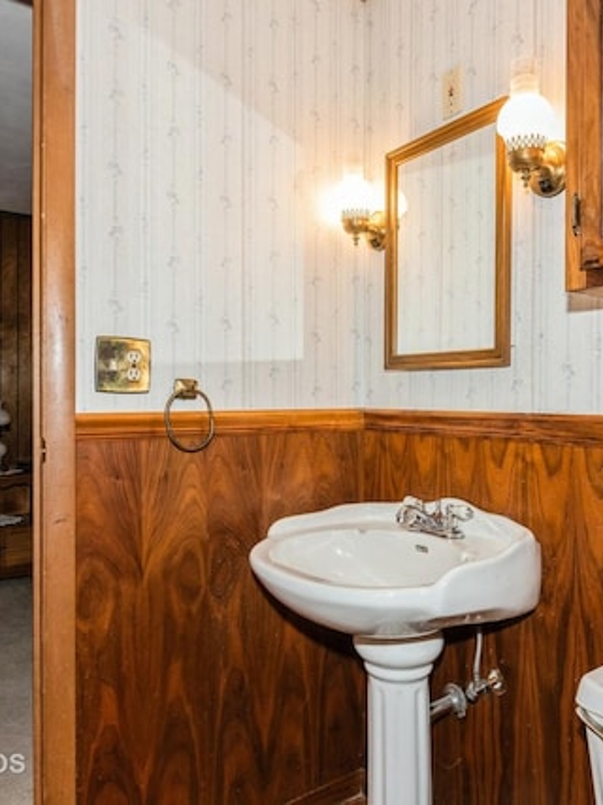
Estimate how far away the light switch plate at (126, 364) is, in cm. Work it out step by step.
Opposite edges: (122, 336), (122, 394)
Real size ≈ 13.2 cm
Size in pixels = 394 - 336 = 58 px
Focal length ≈ 620 px
Depth = focal length · real size / size in pixels = 620 · 13.2 / 58 = 141.1 cm
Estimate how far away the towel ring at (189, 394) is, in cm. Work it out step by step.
Opposite edges: (189, 377), (189, 453)
Real size ≈ 18.4 cm
Size in pixels = 453 - 377 = 76 px
Depth = focal length · real size / size in pixels = 620 · 18.4 / 76 = 150.1 cm
